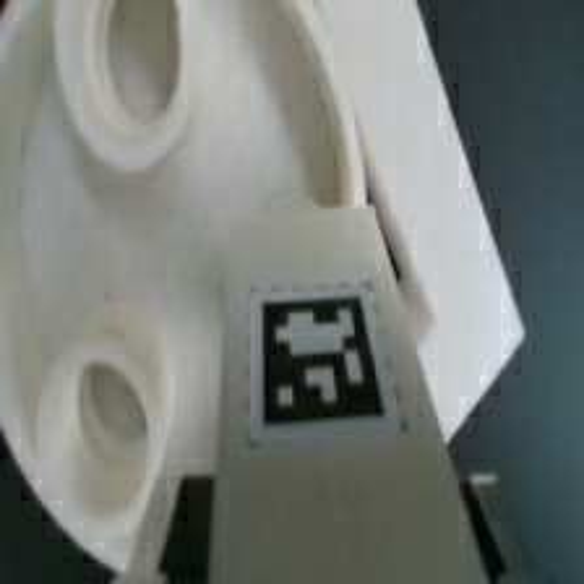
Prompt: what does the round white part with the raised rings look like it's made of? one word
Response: plastic

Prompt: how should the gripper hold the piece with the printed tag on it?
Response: grip it firmly by its sides and keep the printed tag uncovered.

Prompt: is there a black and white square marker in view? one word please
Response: yes

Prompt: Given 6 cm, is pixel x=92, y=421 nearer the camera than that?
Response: no

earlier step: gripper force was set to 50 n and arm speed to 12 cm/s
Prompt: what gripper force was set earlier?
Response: the gripper force was set to 50 n.

